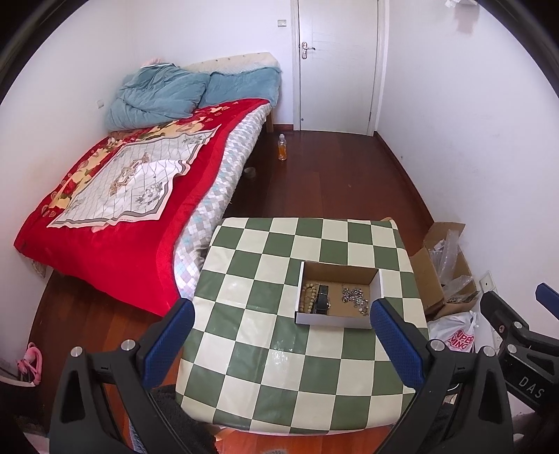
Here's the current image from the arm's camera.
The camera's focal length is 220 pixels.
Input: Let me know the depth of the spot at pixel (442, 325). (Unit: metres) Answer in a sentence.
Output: The range from the camera to the spot at pixel (442, 325) is 0.649 m.
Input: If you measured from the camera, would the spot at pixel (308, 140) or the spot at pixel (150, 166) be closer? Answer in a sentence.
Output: Weighing the spot at pixel (308, 140) against the spot at pixel (150, 166) for camera distance, the nearer is the spot at pixel (150, 166).
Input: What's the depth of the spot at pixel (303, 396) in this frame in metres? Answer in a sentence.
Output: The depth of the spot at pixel (303, 396) is 0.327 m.
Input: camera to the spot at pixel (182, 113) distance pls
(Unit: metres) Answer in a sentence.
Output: The depth of the spot at pixel (182, 113) is 1.412 m.
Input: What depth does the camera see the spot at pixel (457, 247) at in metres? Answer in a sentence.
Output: Relative to the camera, the spot at pixel (457, 247) sits at a depth of 0.796 m.
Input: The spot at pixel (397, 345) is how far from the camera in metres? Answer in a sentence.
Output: The scene depth at the spot at pixel (397, 345) is 0.078 m.
